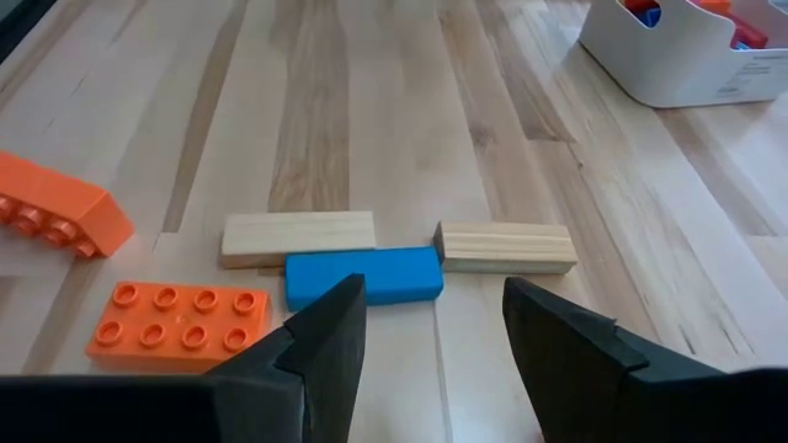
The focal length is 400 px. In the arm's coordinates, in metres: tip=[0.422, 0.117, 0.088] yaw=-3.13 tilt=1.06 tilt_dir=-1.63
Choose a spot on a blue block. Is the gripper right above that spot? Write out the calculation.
Blue block: at (403, 276)
Going straight down, the gripper lands at: (401, 393)
Offset right in the image ≈ -0.001 m
Offset up in the image ≈ 0.051 m
Image right, in the arm's axes = (cos(yaw), sin(yaw)) = (cos(-3.13), sin(-3.13)) = (-1.000, -0.012)
Image up, in the arm's axes = (-sin(yaw), cos(yaw)) = (0.012, -1.000)
Move = offset right · image right + offset up · image up = -0.001 · (-1.000, -0.012) + 0.051 · (0.012, -1.000) = (0.002, -0.051) m
New position = tip + move = (0.422, 0.117) + (0.002, -0.051) = (0.424, 0.066) m
Length of the move = √(0.002² + (-0.051)²) = 0.051 m
Lined up (within 0.02 m)? 0.051 ≥ 0.02, so no
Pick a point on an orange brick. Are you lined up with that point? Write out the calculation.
Orange brick: at (58, 208)
Going straight down, the gripper lands at: (401, 393)
Offset right in the image ≈ -0.155 m
Offset up in the image ≈ 0.060 m
Image right, in the arm's axes = (cos(yaw), sin(yaw)) = (cos(-3.13), sin(-3.13)) = (-1.000, -0.012)
Image up, in the arm's axes = (-sin(yaw), cos(yaw)) = (0.012, -1.000)
Move = offset right · image right + offset up · image up = -0.155 · (-1.000, -0.012) + 0.060 · (0.012, -1.000) = (0.156, -0.058) m
New position = tip + move = (0.422, 0.117) + (0.156, -0.058) = (0.578, 0.059) m
Length of the move = √(0.156² + (-0.058)²) = 0.166 m
Lined up (within 0.02 m)? 0.166 ≥ 0.02, so no
